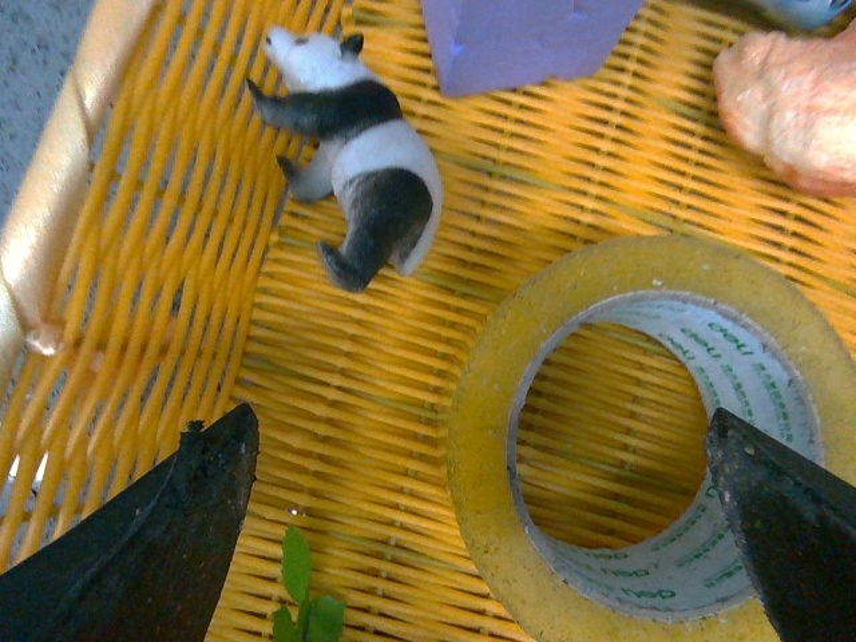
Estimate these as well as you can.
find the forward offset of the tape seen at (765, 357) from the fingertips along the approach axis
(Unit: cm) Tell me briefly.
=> About 3.8 cm.
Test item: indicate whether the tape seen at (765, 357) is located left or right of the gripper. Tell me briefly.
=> Right, that's it.
